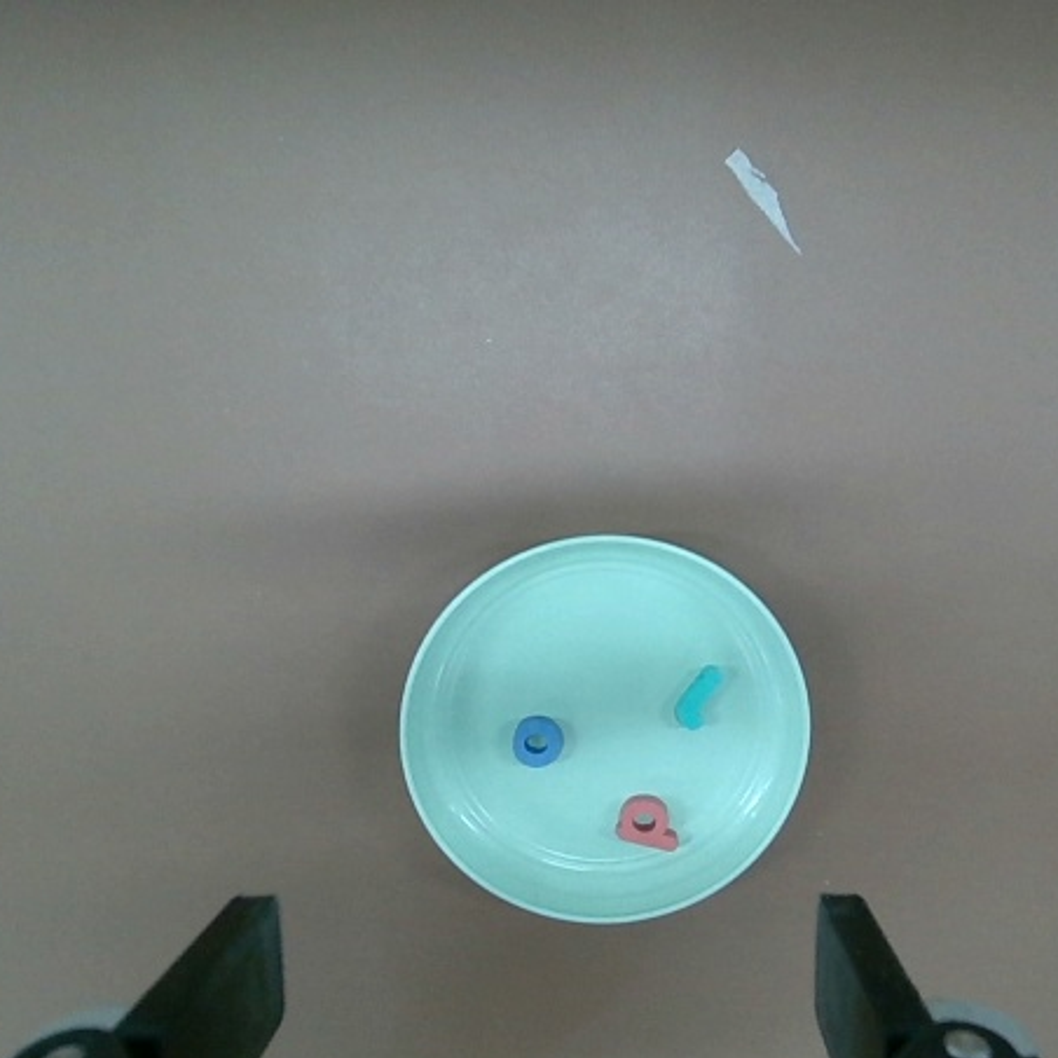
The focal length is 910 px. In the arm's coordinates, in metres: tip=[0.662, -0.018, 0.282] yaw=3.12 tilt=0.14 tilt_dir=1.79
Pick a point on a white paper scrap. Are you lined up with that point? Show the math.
White paper scrap: pixel (764, 200)
Where the gripper would land: (567, 574)
Error right in the picture: about 0.097 m
Error up in the picture: about 0.172 m
Picture right, in the arm's axes = (cos(yaw), sin(yaw)) = (cos(3.12), sin(3.12)) = (-1.000, 0.022)
Picture up, in the arm's axes = (-sin(yaw), cos(yaw)) = (-0.022, -1.000)
Move = error right * picture right + error up * picture up = 0.097 * (-1.000, 0.022) + 0.172 * (-0.022, -1.000) = (-0.101, -0.170) m
Goal = tip + move = (0.662, -0.018) + (-0.101, -0.170) = (0.561, -0.188) m
Distance to move = sqrt((-0.101)^2 + (-0.170)^2) = 0.198 m
Lined up (within 0.02 m)? 0.198 >= 0.02, so no
